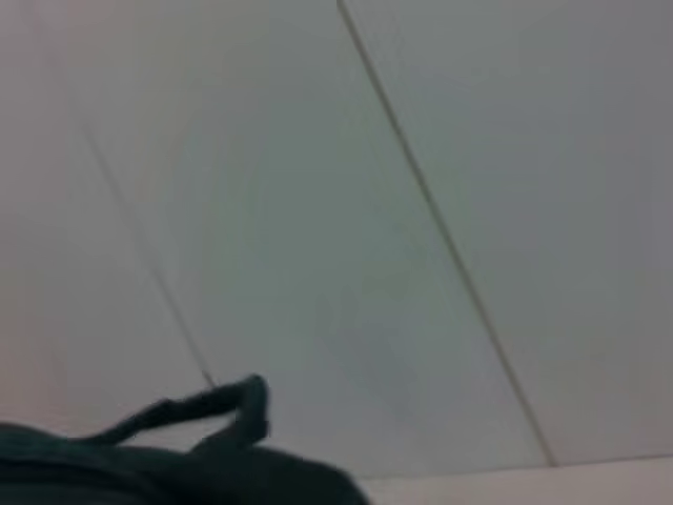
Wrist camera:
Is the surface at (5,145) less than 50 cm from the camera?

Nope.

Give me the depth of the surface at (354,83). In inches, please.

19 in.

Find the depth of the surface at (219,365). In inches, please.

29 in.

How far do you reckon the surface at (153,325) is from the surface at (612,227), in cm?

56 cm.

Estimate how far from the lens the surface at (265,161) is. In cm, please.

58 cm.

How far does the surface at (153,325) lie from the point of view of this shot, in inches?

31 in.

